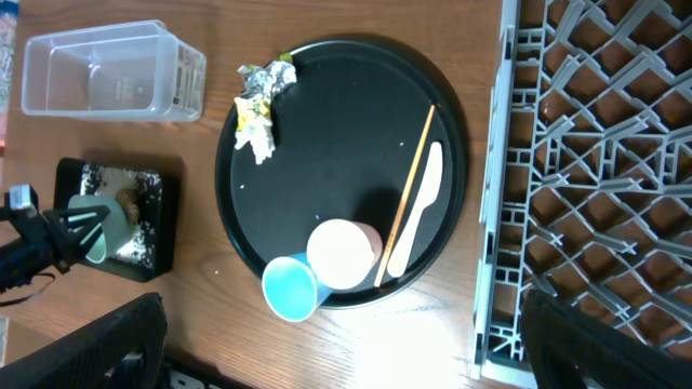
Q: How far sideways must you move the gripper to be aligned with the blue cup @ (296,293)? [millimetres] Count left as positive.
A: 58
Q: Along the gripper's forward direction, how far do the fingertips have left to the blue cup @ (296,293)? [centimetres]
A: 26
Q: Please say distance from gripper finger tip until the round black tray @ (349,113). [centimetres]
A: 41
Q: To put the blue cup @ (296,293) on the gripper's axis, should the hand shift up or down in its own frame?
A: down
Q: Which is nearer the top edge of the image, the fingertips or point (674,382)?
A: the fingertips
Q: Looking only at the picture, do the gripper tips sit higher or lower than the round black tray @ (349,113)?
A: lower
